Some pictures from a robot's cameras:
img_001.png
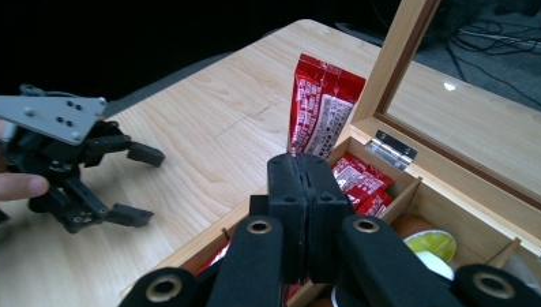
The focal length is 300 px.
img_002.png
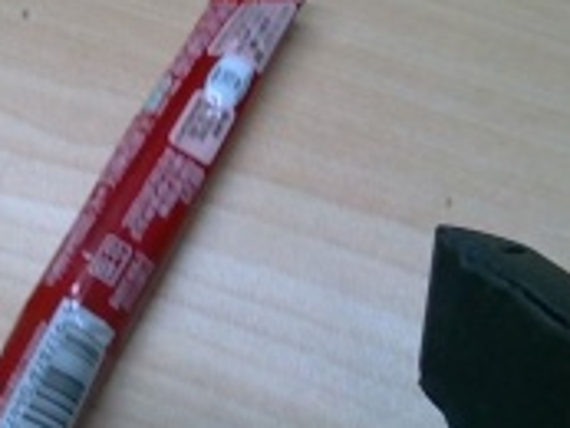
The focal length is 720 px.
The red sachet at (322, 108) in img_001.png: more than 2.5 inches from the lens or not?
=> yep
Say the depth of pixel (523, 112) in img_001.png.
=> 14.1 inches or so.
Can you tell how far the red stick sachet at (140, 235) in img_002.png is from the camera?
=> The depth is 5.6 inches.
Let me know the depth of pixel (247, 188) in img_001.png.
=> Its depth is about 13.0 inches.
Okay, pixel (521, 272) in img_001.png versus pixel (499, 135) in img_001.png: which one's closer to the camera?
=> Pixel (521, 272) in img_001.png, it seems.
